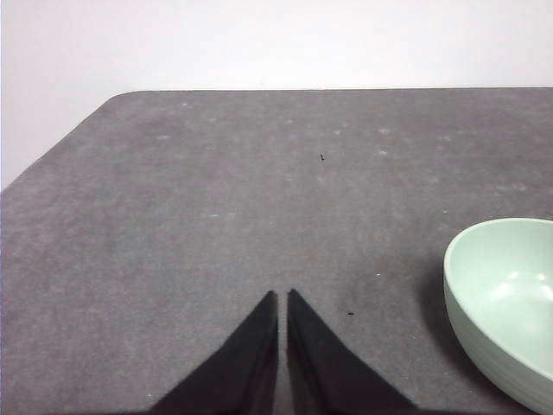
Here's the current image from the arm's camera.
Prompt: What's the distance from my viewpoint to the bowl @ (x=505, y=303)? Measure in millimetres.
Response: I'd say 269 millimetres.

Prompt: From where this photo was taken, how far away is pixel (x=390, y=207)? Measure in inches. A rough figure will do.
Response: Roughly 15 inches.

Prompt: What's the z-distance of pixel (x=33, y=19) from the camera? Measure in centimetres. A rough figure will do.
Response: 64 centimetres, roughly.

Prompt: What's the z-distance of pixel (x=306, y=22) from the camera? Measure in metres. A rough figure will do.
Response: 0.66 metres or so.

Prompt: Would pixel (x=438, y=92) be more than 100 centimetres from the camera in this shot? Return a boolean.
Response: false

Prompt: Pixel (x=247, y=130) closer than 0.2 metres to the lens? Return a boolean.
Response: false

